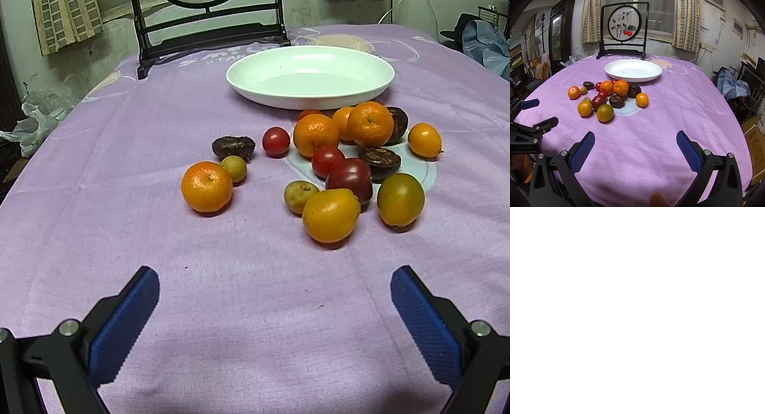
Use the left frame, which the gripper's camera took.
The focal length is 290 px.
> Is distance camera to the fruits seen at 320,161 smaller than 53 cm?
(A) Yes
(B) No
(A) Yes
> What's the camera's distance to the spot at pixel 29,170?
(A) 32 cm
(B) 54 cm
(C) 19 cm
(A) 32 cm
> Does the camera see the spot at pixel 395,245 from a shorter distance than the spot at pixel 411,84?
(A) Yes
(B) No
(A) Yes
